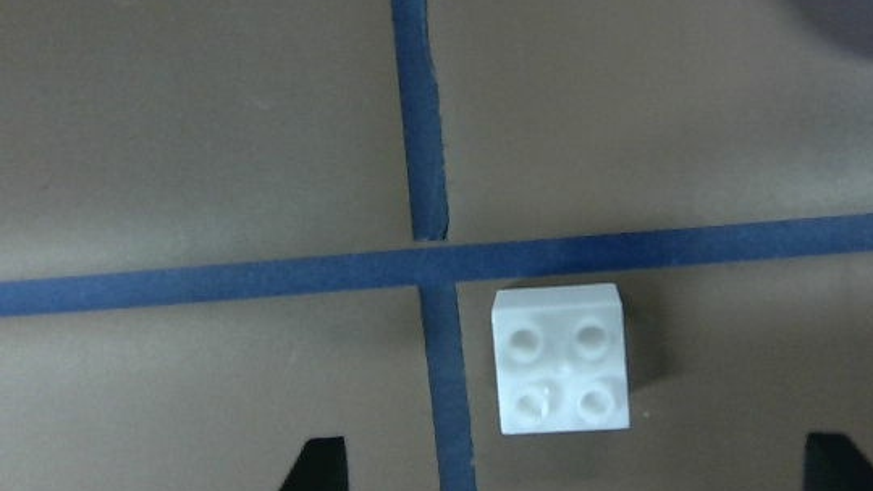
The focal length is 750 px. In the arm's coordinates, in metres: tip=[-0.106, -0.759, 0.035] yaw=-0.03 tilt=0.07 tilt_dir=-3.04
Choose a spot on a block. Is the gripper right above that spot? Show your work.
Block: at (558, 336)
Going straight down, the gripper lands at: (578, 404)
Error right in the picture ≈ -0.005 m
Error up in the picture ≈ 0.017 m
Picture right, in the arm's axes = (cos(yaw), sin(yaw)) = (cos(-0.03), sin(-0.03)) = (1.000, -0.030)
Picture up, in the arm's axes = (-sin(yaw), cos(yaw)) = (0.030, 1.000)
Move = error right · picture right + error up · picture up = -0.005 · (1.000, -0.030) + 0.017 · (0.030, 1.000) = (-0.004, 0.017) m
New position = tip + move = (-0.106, -0.759) + (-0.004, 0.017) = (-0.110, -0.742) m
Length of the move = √((-0.004)² + 0.017²) = 0.017 m
Lined up (within 0.02 m)? 0.017 < 0.02, so yes
